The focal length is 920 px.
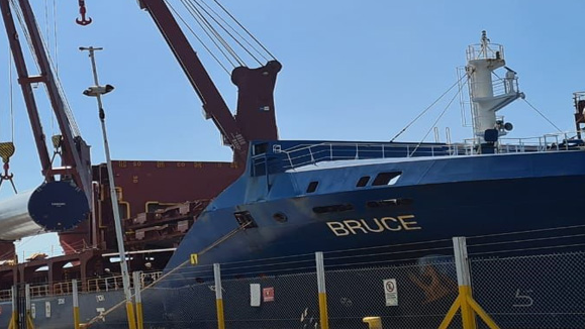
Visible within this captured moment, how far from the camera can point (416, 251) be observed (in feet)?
70.1

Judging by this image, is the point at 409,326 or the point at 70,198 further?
the point at 70,198

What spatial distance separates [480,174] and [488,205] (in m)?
0.75

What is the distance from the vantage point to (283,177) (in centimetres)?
2321

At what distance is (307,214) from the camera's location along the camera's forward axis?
73.6ft

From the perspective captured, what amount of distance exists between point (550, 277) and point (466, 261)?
617 cm

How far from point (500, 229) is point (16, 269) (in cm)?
2314

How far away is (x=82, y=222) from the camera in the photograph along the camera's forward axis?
34.1 meters

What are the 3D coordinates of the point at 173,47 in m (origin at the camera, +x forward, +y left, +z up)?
(31.48, 4.13, 4.05)

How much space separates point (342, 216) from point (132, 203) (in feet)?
42.7

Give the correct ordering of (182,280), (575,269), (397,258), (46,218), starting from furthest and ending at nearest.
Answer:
(46,218) > (182,280) > (397,258) > (575,269)

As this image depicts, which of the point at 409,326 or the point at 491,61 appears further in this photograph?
the point at 491,61

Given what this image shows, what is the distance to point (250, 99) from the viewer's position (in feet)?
99.5

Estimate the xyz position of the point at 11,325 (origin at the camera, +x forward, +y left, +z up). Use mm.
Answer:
(22573, 6989, -4022)

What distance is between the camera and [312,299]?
870 inches

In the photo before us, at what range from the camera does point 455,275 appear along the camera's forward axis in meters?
19.6

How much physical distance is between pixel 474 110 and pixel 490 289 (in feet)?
27.8

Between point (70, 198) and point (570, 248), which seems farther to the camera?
point (70, 198)

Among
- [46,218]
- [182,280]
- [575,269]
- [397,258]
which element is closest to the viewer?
[575,269]

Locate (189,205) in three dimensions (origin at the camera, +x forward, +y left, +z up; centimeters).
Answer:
(2891, 326, -130)

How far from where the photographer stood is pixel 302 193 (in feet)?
73.6

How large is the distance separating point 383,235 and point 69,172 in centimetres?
2015

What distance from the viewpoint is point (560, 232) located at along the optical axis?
66.6 feet
